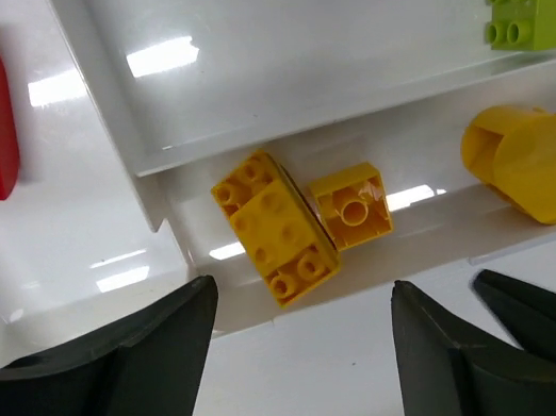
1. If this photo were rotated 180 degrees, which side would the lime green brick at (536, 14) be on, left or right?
Left
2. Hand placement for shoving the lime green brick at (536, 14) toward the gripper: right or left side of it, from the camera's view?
Right
